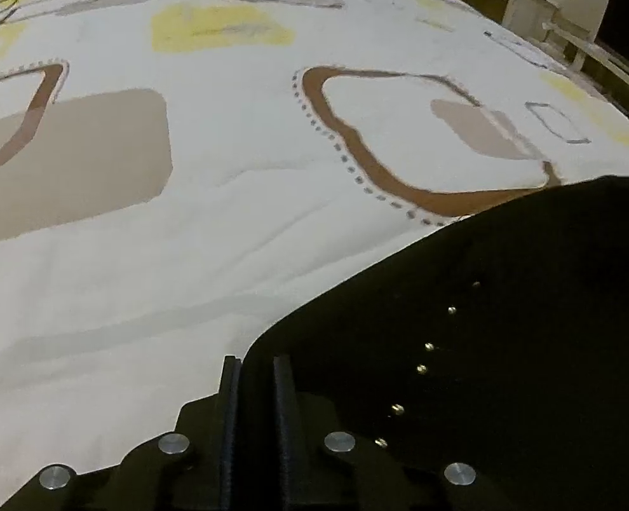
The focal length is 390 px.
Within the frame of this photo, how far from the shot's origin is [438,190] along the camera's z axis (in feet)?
0.886

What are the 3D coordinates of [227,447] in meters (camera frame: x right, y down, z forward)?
(-0.018, 0.042, 0.076)

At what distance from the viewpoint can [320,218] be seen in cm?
22.5

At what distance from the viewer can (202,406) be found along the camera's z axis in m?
0.092

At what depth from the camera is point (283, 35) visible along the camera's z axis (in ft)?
1.492

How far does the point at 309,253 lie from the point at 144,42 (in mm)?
368

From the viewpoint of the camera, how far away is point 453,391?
157 millimetres

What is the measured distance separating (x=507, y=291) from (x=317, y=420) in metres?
0.152

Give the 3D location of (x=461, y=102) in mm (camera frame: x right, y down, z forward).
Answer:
(178, -178, 413)

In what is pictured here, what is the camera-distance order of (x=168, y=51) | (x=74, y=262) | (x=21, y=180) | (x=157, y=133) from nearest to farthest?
(x=74, y=262)
(x=21, y=180)
(x=157, y=133)
(x=168, y=51)

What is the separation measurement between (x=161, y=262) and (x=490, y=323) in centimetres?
16.9

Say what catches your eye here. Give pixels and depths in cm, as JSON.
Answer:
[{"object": "white bedspread", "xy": [101, 290], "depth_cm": 16.5}]

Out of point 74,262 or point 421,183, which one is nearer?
point 74,262

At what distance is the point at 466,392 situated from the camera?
0.519 feet

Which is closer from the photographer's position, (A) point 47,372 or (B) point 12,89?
(A) point 47,372

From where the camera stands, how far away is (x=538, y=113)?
0.483m

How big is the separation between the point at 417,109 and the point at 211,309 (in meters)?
0.298

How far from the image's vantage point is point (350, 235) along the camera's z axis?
22.0 cm
